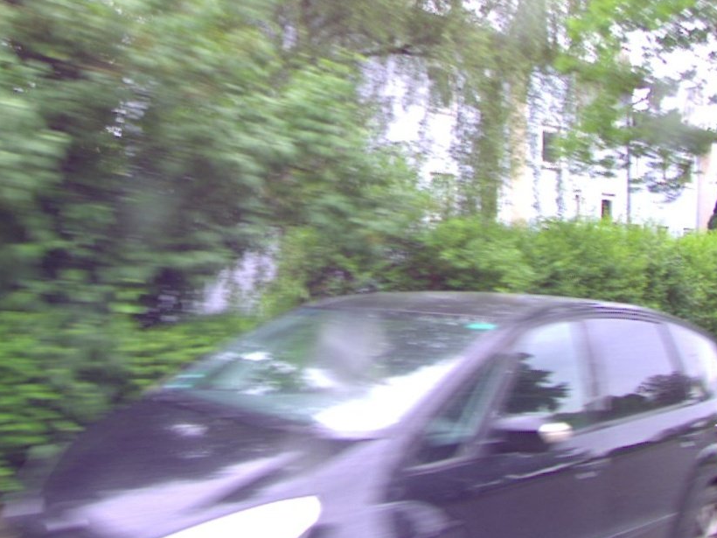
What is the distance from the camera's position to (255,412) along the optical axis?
3.58 meters

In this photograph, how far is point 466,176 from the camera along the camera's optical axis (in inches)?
541

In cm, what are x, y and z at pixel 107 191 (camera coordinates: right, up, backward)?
(-193, 58, -652)

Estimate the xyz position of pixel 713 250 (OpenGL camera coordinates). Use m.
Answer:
(7.05, 0.30, -18.99)

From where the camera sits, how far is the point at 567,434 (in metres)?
4.09

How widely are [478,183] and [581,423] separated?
9372mm

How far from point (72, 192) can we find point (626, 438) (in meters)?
4.39

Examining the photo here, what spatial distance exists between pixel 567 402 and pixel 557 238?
33.9ft

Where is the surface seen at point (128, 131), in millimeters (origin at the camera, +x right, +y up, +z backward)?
(-1760, 1009, -6532)

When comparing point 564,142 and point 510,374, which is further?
point 564,142

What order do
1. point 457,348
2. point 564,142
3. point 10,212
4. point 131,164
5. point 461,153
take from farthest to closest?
point 461,153, point 564,142, point 131,164, point 10,212, point 457,348

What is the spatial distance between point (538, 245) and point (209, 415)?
10.4 metres

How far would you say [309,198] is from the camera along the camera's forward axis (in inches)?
297

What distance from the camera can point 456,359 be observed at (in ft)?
11.8

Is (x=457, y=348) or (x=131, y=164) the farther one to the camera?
(x=131, y=164)

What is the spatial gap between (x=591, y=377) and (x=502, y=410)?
2.60 feet

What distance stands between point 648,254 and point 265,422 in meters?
13.6

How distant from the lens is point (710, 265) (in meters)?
18.1

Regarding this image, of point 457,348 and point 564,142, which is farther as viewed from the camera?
point 564,142

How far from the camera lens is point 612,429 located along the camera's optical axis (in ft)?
13.9

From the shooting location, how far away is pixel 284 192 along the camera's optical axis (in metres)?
7.44

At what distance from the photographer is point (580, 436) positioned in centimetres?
414

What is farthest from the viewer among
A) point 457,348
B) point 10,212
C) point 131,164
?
point 131,164
